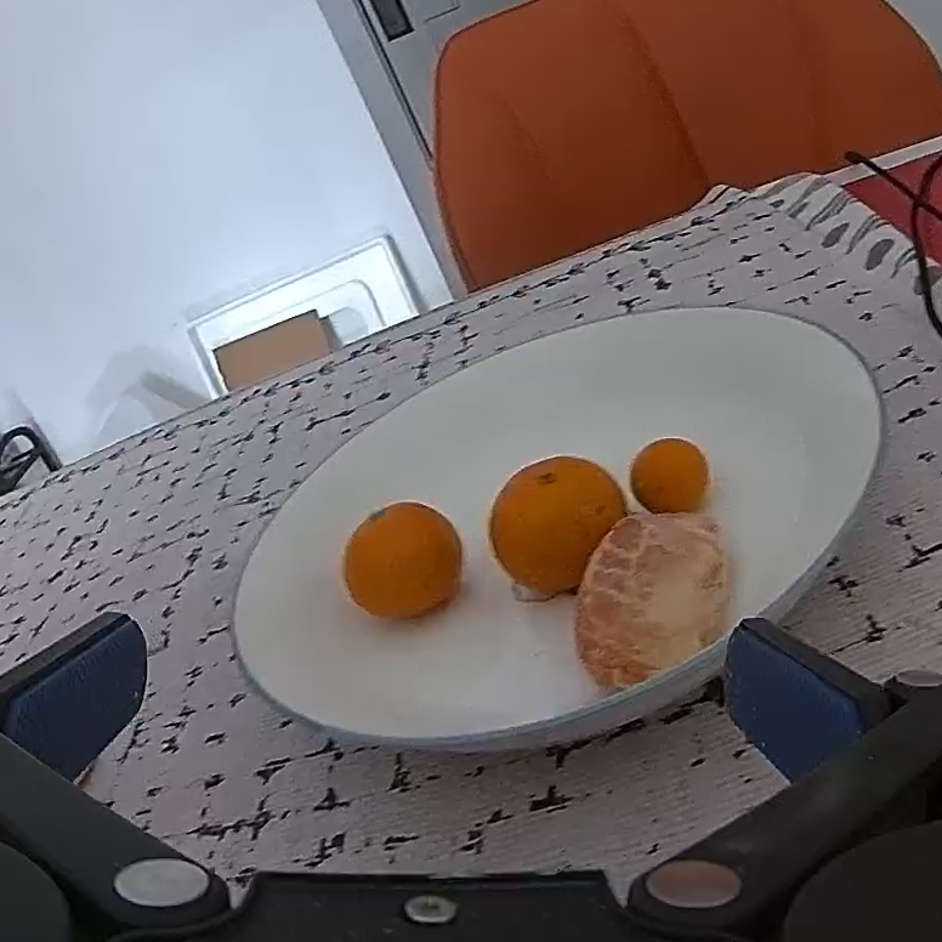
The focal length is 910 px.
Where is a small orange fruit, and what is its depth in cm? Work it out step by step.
Pixel: (669, 476)
Edges: (629, 480), (710, 472)
Apparent span = sqrt((710 - 629)**2 + (480 - 472)**2) = 81 px
True span ~ 2.6 cm
Depth = focal length * true span / apparent span = 910 * 2.6 / 81 = 29.2 cm
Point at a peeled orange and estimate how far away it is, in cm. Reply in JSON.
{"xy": [654, 601], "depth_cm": 22.1}
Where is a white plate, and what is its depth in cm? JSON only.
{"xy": [770, 382], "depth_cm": 27.9}
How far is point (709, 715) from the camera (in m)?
0.21
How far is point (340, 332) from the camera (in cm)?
182.0
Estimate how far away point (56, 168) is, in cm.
172.4
